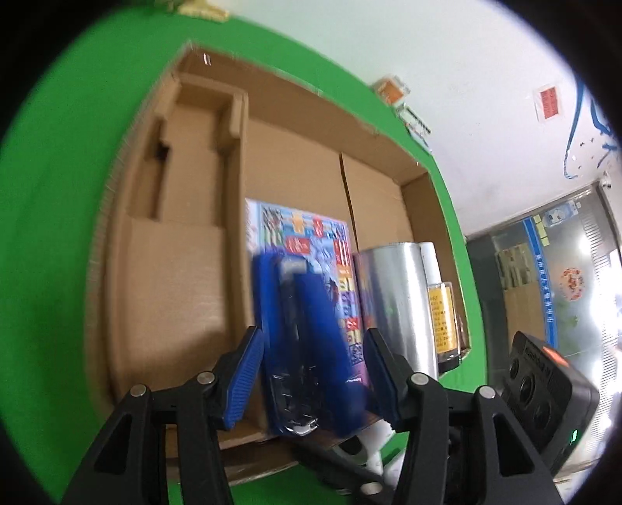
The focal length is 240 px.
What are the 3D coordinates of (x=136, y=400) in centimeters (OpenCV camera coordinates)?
(-6.0, 4.5, 5.5)

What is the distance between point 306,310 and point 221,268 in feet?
0.201

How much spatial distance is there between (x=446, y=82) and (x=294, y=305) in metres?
1.049

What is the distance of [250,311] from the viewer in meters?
0.141

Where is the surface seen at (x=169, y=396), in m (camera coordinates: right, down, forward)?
(-0.052, 0.047, 0.067)

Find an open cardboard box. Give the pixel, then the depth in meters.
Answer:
(175, 272), 0.131 meters

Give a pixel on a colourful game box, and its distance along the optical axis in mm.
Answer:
[307,229], 220 mm

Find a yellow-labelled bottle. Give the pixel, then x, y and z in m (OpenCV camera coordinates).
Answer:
[439,311], at (0.158, 0.055, 0.263)

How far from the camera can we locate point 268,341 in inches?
5.47

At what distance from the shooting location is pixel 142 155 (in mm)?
128

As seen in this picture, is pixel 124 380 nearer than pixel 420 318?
Yes

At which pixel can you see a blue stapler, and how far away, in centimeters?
[307, 342], 14.1 centimeters

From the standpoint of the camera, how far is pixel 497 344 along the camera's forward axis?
1928 millimetres

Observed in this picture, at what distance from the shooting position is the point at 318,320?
0.465 feet

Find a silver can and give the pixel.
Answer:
(393,295)

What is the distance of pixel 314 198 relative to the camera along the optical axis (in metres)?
0.293

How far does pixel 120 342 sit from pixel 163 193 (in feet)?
0.348

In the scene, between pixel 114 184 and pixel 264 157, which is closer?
pixel 114 184

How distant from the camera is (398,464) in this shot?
236 mm

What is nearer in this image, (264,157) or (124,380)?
(124,380)

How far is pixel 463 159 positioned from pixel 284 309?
146.0 centimetres

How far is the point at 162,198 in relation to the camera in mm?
142
